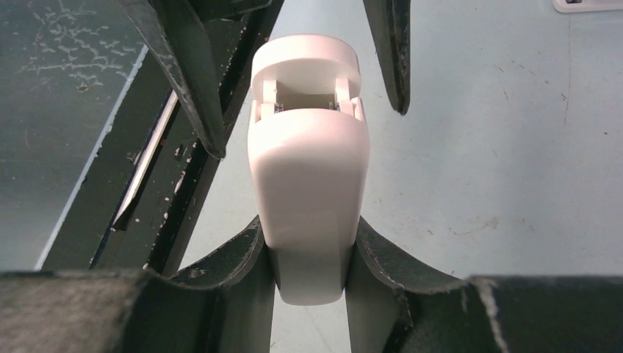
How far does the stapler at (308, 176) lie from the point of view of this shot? Approx. 7.0 cm
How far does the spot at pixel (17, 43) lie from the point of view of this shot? Approx. 44.9 cm
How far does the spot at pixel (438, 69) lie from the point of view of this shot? Approx. 31.8 cm
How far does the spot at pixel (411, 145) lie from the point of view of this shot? Approx. 30.1 cm
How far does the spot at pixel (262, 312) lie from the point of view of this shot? Approx. 9.6 cm
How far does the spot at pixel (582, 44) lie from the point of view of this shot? Approx. 29.7 cm
